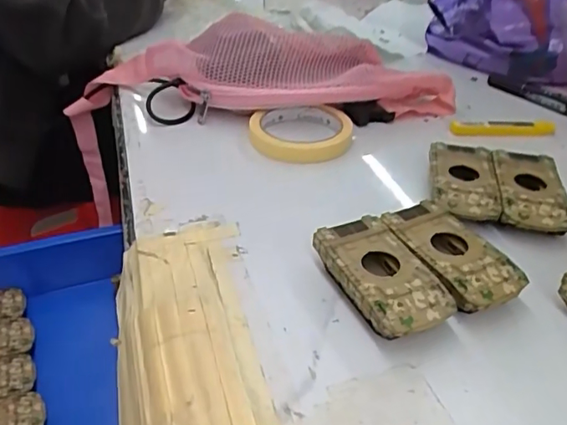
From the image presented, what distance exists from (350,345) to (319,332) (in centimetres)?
2.1

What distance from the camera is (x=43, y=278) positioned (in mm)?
659

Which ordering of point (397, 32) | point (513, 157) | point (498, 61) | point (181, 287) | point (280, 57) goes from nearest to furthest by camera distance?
point (181, 287), point (513, 157), point (280, 57), point (498, 61), point (397, 32)

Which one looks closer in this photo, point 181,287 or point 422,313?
point 422,313

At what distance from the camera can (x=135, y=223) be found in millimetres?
414

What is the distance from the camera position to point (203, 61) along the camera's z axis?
1.774 ft

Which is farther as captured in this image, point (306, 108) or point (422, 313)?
point (306, 108)

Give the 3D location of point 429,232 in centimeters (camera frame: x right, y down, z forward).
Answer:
(10.0, 1.4, 36.8)

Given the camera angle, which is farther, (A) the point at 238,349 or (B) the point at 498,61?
(B) the point at 498,61

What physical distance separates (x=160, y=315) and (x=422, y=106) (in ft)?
1.237

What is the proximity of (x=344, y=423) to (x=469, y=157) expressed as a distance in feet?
0.875

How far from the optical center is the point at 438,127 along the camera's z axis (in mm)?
558

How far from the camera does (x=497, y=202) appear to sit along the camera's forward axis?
0.403 metres

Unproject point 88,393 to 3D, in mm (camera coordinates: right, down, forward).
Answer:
(-204, 189, 564)

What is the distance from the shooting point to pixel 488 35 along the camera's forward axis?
65.8 centimetres

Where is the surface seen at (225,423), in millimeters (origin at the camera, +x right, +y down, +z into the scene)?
(-29, 104, 265)

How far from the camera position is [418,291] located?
32.2 centimetres

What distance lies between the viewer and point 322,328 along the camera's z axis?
328mm

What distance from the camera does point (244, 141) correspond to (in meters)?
0.521

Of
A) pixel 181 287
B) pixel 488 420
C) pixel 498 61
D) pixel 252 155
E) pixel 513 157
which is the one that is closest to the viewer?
pixel 488 420

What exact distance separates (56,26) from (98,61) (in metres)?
0.081

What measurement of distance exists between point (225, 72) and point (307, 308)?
1.015ft

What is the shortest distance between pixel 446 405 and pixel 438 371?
20mm
